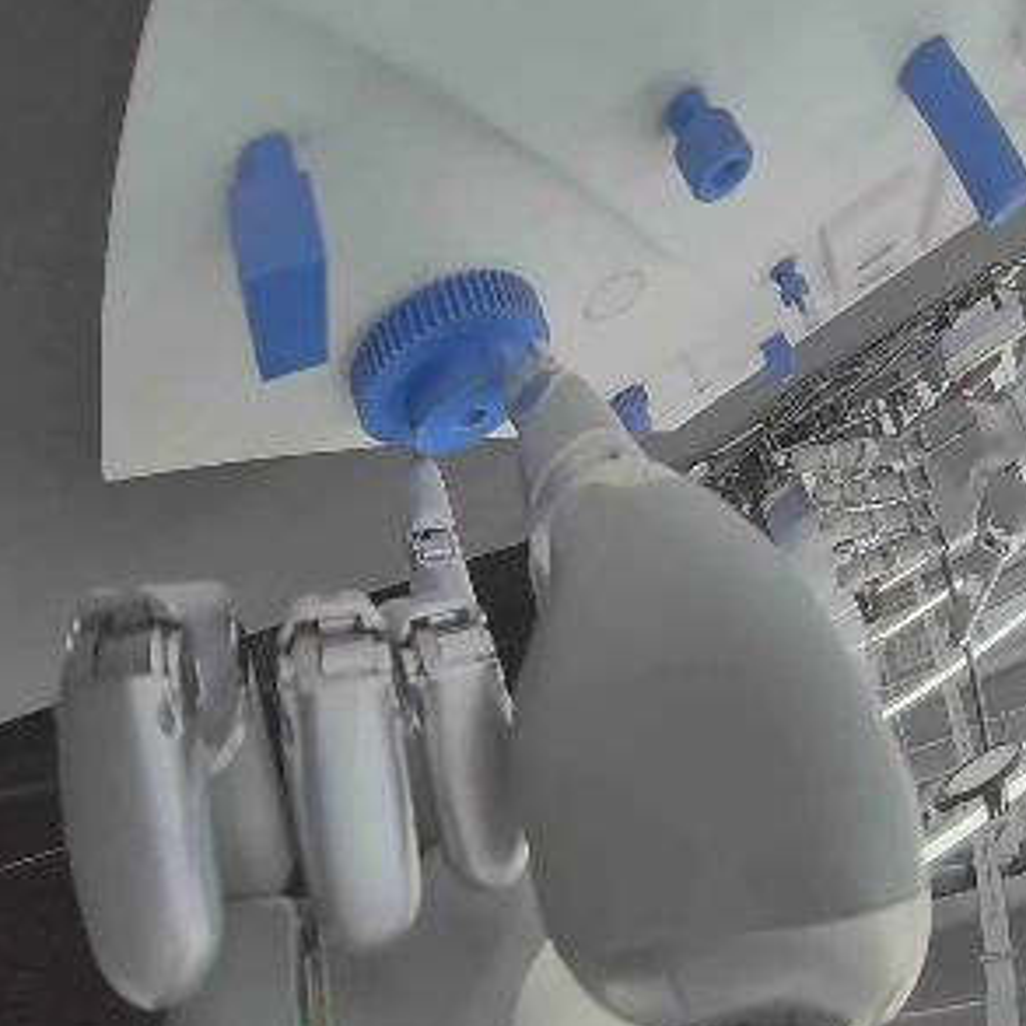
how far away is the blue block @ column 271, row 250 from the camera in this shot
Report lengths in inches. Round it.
Maybe 2 in.

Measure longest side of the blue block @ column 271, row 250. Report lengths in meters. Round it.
It comes to about 0.03 m.

